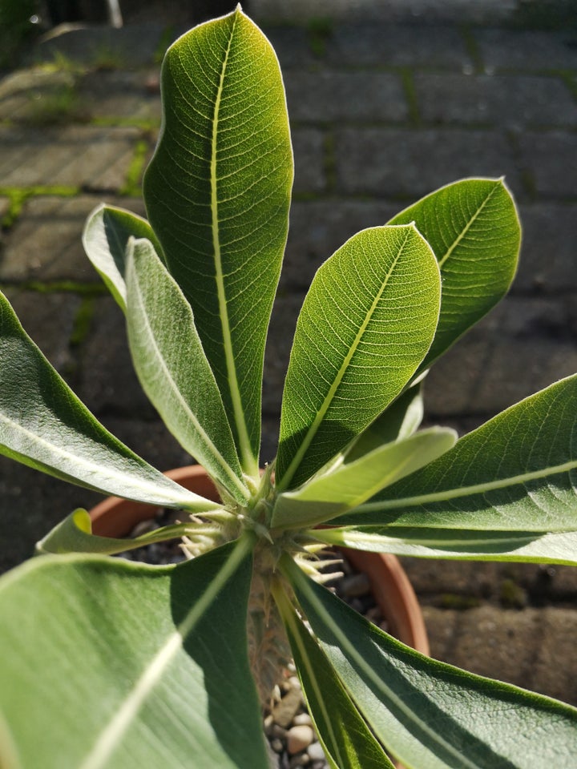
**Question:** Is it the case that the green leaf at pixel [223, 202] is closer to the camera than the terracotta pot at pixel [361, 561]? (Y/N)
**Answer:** Y

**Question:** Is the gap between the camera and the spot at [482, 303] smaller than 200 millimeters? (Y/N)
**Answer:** N

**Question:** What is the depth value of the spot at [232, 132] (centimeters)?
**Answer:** 30.6 centimeters

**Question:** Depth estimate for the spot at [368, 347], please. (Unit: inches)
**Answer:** 12.2 inches

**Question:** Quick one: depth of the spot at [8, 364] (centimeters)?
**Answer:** 31.1 centimeters

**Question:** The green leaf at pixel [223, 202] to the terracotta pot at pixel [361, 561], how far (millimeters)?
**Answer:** 182 millimeters

